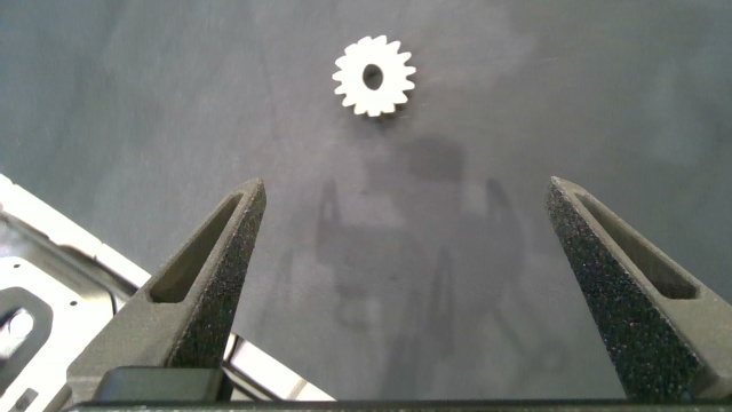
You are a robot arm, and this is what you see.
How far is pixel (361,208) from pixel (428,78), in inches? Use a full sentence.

As the crow flies, pixel (361,208) to pixel (428,78) is 3.5 in.

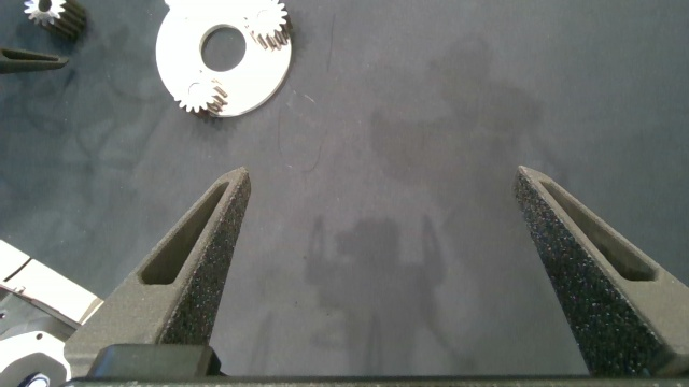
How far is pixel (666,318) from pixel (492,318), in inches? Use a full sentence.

As the crow flies, pixel (666,318) to pixel (492,318) is 11.1 in.

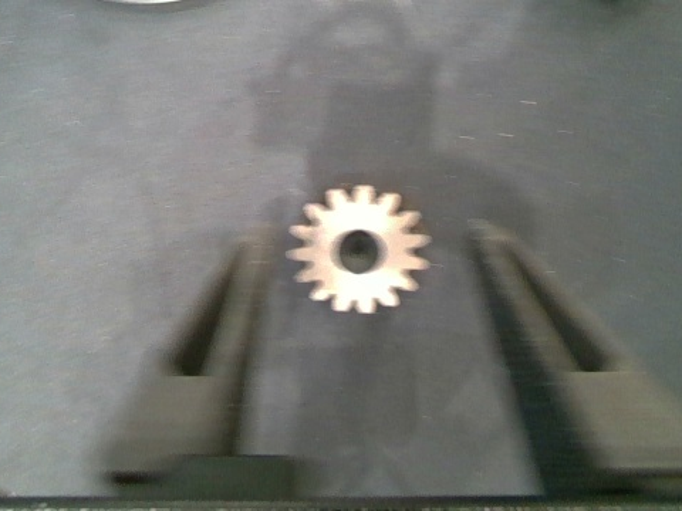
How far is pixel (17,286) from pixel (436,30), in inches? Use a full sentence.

As the crow flies, pixel (17,286) to pixel (436,30) is 7.2 in.

